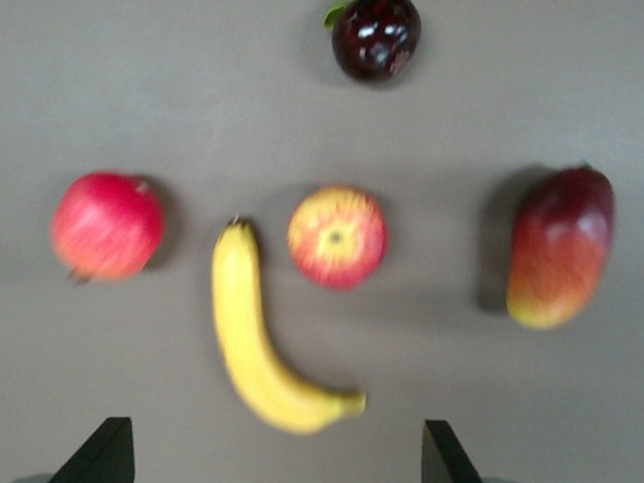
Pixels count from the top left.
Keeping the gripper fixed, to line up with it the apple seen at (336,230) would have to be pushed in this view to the left.
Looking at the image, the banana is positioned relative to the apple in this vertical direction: down.
